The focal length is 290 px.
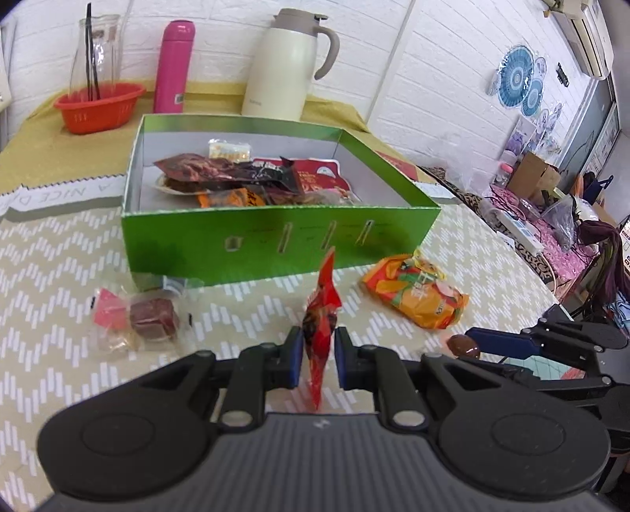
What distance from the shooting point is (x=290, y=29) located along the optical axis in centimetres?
42.8

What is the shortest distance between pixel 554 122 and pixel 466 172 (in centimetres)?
117.6

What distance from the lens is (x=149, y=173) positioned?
0.289 m

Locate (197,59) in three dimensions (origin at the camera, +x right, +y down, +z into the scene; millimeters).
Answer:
(-268, -426, 465)

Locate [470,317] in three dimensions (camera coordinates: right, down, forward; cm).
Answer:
(15.1, 5.7, 27.3)

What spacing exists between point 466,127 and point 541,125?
0.745 metres

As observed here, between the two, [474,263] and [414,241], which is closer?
[414,241]

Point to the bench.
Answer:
(59, 284)

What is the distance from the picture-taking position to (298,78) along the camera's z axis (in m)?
0.495

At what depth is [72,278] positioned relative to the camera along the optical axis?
0.530ft

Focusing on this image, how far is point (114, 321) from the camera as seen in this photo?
0.448 ft

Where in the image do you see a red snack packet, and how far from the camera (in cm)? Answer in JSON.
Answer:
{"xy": [321, 327], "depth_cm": 14.7}

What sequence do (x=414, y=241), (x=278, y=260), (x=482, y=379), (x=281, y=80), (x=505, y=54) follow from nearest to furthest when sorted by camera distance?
(x=482, y=379), (x=278, y=260), (x=414, y=241), (x=281, y=80), (x=505, y=54)

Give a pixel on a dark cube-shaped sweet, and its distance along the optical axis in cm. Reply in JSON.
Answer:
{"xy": [152, 317], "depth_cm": 14.4}

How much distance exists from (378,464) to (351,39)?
79.4cm

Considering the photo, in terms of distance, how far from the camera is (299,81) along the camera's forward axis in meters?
0.501

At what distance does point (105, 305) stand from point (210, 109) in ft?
1.756

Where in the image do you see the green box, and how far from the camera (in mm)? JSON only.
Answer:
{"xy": [276, 240], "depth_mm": 204}

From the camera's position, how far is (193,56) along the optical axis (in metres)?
0.456

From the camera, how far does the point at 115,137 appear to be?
342mm

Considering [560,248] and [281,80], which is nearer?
[281,80]
